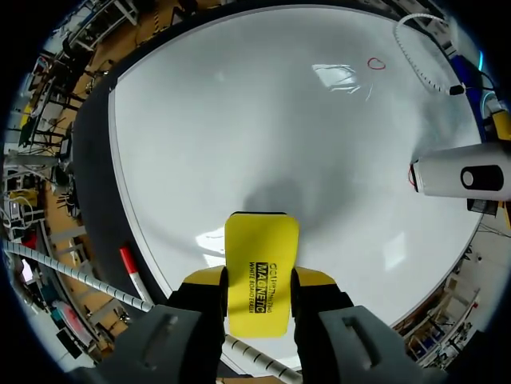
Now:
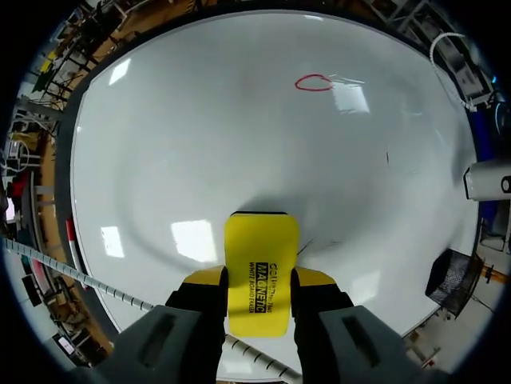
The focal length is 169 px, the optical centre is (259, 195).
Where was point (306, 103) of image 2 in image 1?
[379, 78]
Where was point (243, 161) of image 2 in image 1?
[366, 117]
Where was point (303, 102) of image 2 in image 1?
[377, 77]
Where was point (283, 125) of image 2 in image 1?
[376, 92]
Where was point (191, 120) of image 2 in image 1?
[315, 88]
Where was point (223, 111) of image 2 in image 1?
[338, 82]
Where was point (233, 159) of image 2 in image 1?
[360, 116]
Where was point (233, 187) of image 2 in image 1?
[367, 137]
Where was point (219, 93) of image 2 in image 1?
[326, 68]
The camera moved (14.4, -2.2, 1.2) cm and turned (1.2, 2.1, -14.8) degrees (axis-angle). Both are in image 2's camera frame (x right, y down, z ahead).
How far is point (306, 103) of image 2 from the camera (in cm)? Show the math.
Same point in image 1: (379, 78)
Lens distortion: too large to triangulate
Depth by eye ≈ 13.5 cm
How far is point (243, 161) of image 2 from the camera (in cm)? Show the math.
Same point in image 1: (366, 117)
Lens distortion: too large to triangulate
Depth by eye ≈ 13.8 cm
